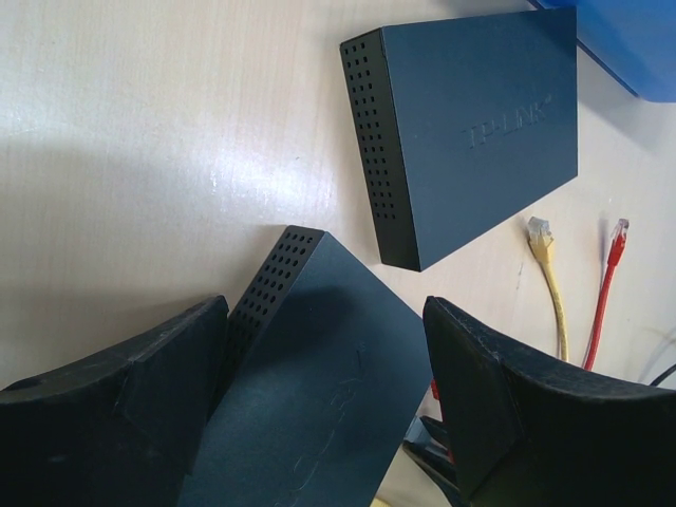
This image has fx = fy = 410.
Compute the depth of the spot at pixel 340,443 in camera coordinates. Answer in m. 0.163 meters
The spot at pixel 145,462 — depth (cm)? 8.8 centimeters
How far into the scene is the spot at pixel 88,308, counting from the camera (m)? 0.125 meters
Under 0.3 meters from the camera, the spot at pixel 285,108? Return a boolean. true
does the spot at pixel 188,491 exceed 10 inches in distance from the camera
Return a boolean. false
